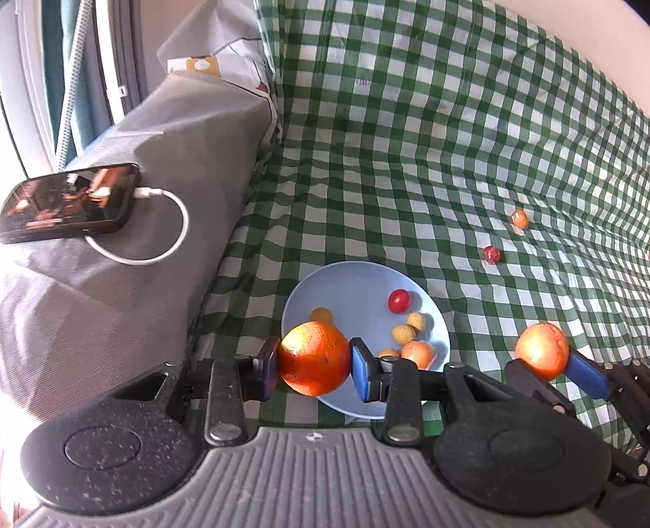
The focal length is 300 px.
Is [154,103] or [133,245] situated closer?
[133,245]

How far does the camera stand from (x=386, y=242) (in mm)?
448

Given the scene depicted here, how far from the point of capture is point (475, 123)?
0.533 m

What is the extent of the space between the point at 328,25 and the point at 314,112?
0.623ft

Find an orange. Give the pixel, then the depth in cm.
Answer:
[314, 358], 12.2 cm

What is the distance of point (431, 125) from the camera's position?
1.804 ft

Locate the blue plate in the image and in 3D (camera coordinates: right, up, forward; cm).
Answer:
(358, 280), at (5.2, -1.2, 37.5)

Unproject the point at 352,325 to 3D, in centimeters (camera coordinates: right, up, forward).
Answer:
(4.3, -6.3, 34.5)

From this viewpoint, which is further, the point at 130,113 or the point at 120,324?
the point at 130,113

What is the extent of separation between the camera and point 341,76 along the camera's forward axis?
498mm

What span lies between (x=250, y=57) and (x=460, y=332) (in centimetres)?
58.7

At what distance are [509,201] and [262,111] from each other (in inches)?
21.33

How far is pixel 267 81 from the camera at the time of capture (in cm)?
45.8

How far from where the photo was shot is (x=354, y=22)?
0.429 m

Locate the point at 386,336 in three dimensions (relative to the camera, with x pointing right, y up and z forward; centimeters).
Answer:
(8.2, -7.6, 34.0)

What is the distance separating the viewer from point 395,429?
61mm

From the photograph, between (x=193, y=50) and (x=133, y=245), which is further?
(x=193, y=50)

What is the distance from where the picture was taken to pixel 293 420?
27.0 cm

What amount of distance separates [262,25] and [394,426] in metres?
0.616
